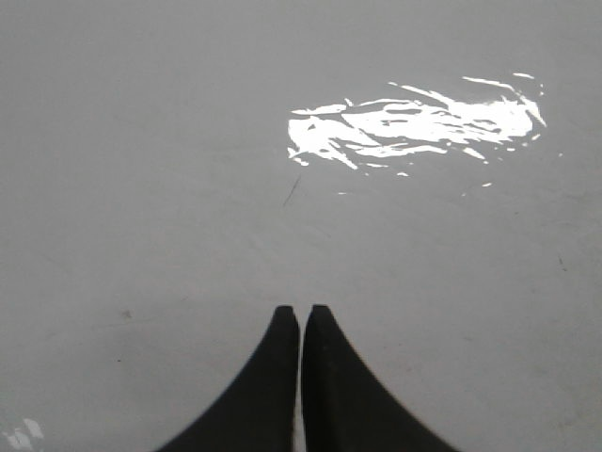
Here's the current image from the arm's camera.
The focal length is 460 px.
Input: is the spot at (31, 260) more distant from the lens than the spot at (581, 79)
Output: No
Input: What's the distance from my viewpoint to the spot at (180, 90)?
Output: Roughly 23.0 centimetres
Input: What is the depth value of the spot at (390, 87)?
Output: Roughly 23.6 centimetres
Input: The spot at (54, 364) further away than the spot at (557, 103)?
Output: No
